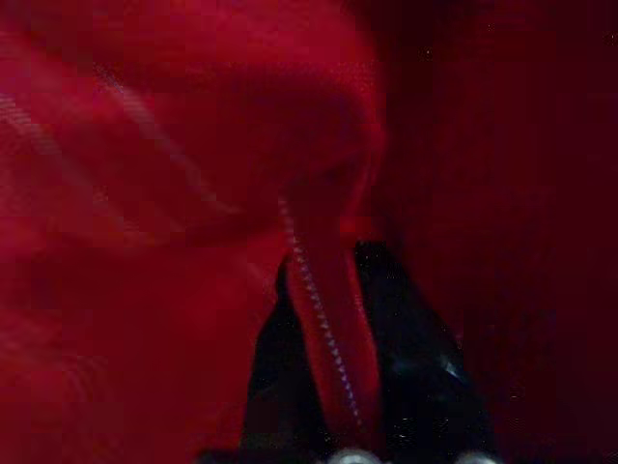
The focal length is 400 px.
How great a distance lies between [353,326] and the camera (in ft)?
0.19

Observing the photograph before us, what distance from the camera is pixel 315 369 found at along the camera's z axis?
0.181 ft

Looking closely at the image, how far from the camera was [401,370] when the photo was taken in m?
0.06

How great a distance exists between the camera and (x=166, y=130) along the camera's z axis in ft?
0.25

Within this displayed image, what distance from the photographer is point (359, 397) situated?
2.17 inches

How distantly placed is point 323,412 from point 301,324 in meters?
0.01

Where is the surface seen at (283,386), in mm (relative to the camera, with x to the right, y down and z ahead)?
(-4, 22, 56)

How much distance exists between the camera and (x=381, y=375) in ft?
0.19

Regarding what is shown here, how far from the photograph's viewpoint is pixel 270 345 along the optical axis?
6.1 cm

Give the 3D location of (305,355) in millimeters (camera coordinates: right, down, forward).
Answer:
(-1, 18, 57)

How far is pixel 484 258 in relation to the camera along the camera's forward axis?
0.07m

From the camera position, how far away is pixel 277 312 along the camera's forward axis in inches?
2.47

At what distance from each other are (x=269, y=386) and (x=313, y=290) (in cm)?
1.5

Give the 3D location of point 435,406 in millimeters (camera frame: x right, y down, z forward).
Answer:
(17, 24, 53)
